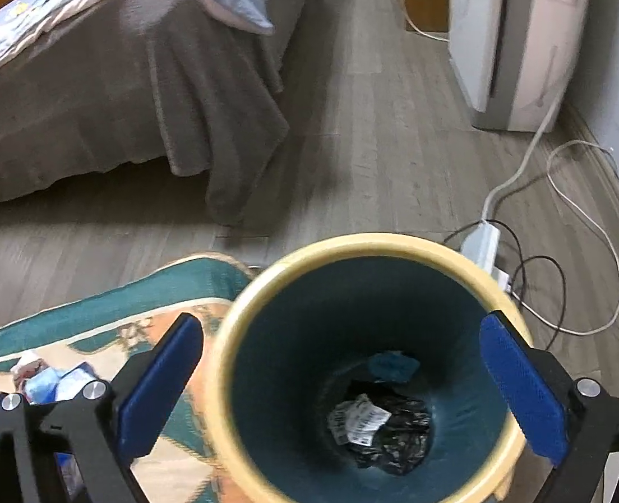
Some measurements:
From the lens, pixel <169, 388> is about nine centimetres away.
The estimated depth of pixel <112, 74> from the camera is forty-eight centimetres.
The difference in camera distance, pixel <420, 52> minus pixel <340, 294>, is sixty-four centimetres.
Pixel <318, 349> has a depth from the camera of forty-one centimetres.
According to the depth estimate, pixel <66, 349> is thirty-two centimetres from the camera.
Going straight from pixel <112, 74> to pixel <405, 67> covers eighty-four centimetres.
